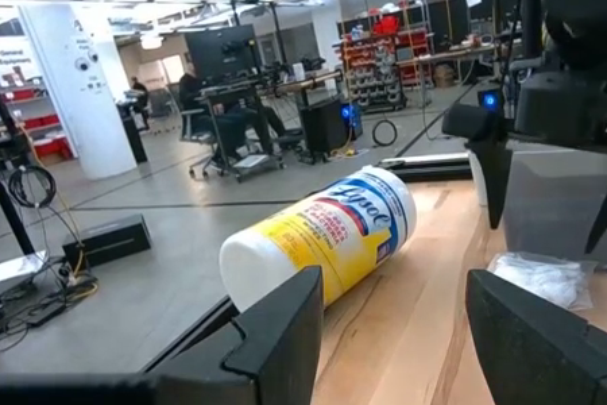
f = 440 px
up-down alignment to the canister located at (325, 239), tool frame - 4.6 in down
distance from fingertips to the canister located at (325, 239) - 12.6 in
